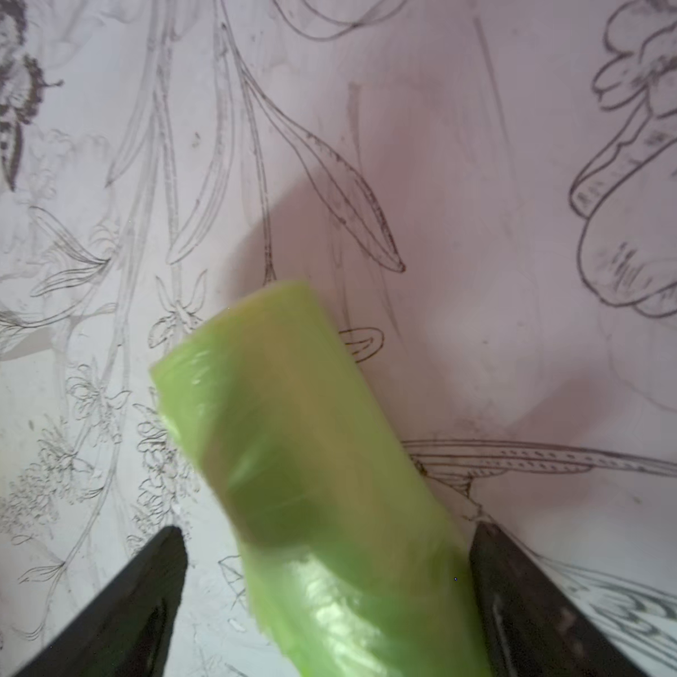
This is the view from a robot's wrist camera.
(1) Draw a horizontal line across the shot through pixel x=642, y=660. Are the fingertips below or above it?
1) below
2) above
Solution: 2)
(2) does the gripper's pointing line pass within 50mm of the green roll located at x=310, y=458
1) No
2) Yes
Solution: 2)
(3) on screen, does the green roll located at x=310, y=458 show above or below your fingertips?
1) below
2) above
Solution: 2)
